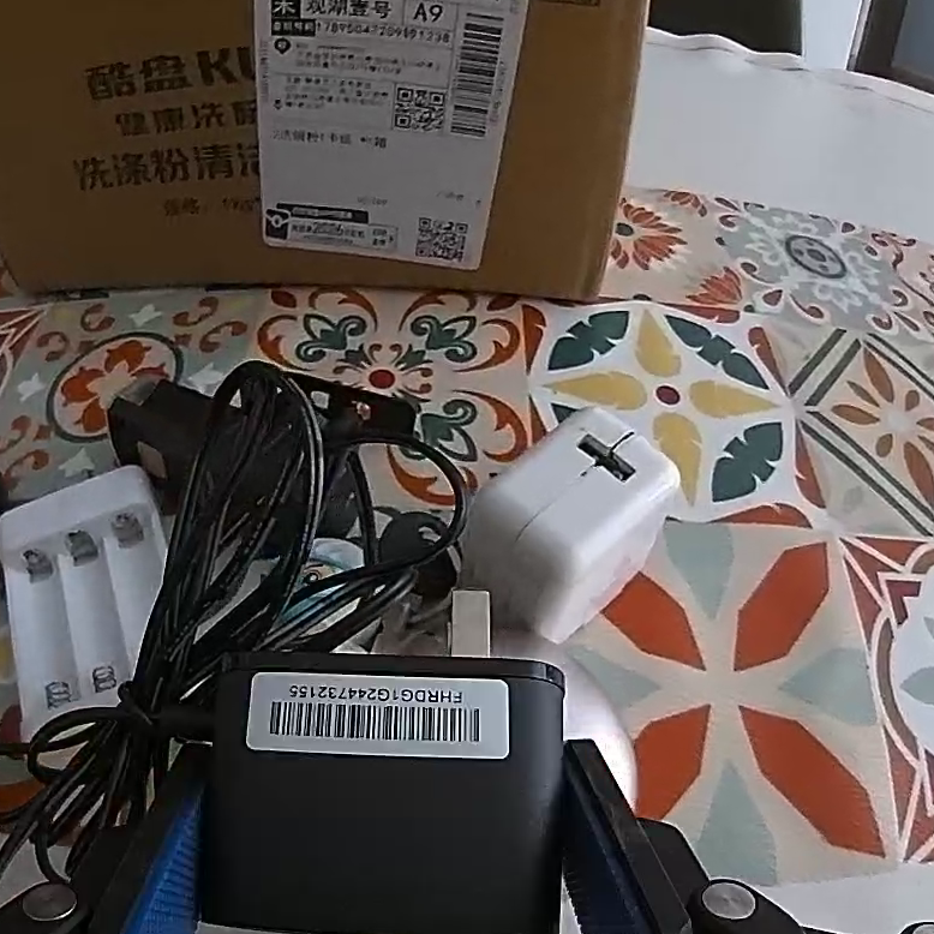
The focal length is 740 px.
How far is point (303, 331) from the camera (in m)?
0.24
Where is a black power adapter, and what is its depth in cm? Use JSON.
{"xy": [381, 798], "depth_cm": 9.9}
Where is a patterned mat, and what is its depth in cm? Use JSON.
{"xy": [915, 488], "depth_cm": 19.9}
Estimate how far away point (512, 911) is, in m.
0.10
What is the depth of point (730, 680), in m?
0.17
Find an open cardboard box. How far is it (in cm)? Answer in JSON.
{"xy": [292, 103], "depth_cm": 18.9}
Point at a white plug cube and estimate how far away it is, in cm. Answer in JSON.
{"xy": [575, 509], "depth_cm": 14.5}
